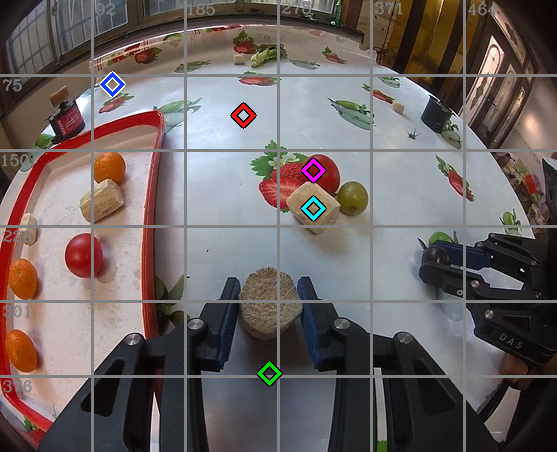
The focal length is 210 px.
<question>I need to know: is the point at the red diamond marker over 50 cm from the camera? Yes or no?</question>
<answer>no</answer>
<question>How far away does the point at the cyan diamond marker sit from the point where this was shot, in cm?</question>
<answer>14.1 cm</answer>
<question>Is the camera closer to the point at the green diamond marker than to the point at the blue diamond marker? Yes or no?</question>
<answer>yes</answer>
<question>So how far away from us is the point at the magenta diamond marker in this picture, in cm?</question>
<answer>16.0 cm</answer>
